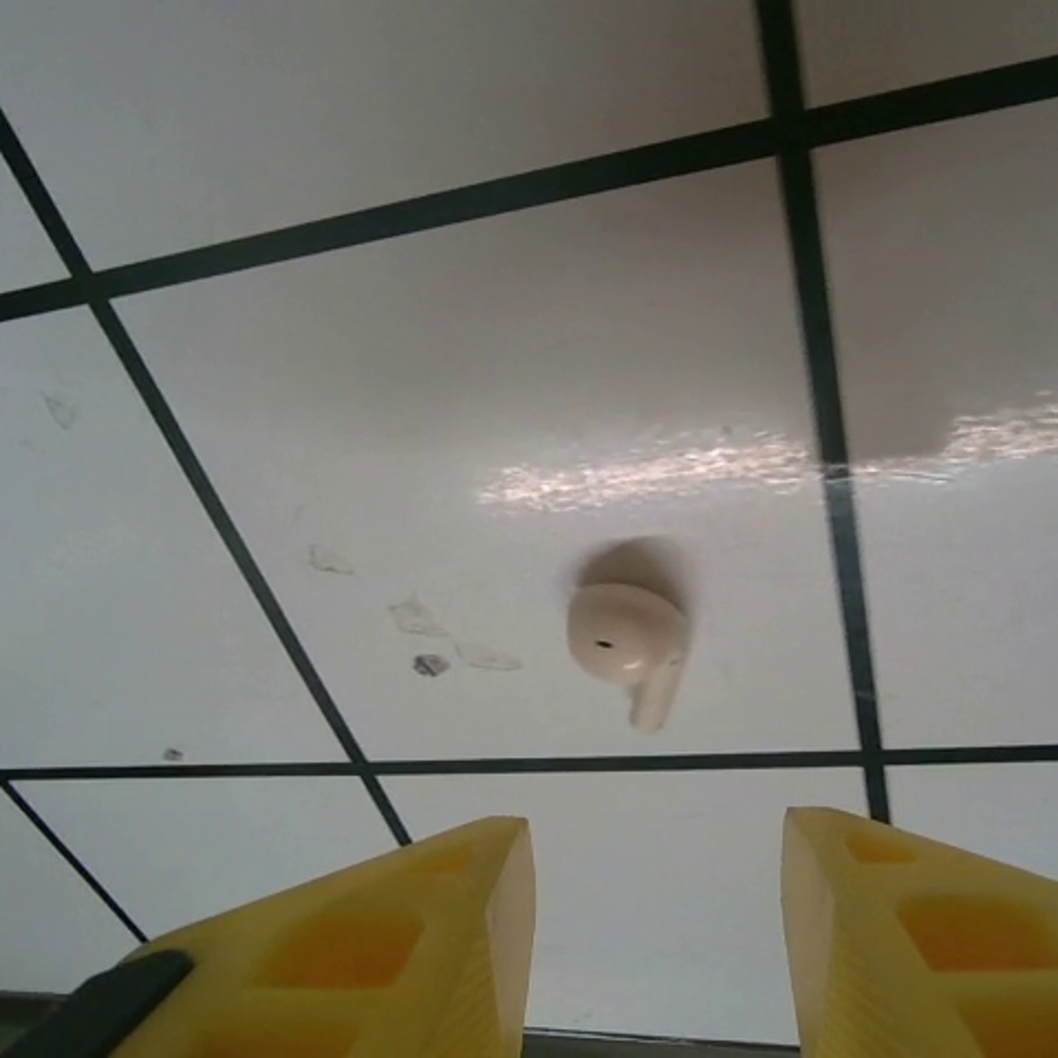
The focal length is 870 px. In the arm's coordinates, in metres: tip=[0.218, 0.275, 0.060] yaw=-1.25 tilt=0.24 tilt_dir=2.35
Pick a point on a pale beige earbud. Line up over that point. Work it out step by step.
Pale beige earbud: pixel (631, 635)
Spot straight below the gripper: (719, 590)
Offset right in the picture ≈ -0.012 m
Offset up in the picture ≈ -0.004 m
Picture right, in the arm's axes = (cos(yaw), sin(yaw)) = (cos(-1.25), sin(-1.25)) = (0.315, -0.949)
Picture up, in the arm's axes = (-sin(yaw), cos(yaw)) = (0.949, 0.315)
Move = offset right · picture right + offset up · picture up = -0.012 · (0.315, -0.949) + (-0.004) · (0.949, 0.315) = (-0.008, 0.010) m
New position = tip + move = (0.218, 0.275) + (-0.008, 0.010) = (0.210, 0.285) m
Distance to move = √((-0.008)² + 0.010²) = 0.013 m
Lined up already (within 0.02 m)? 0.013 < 0.02, so yes
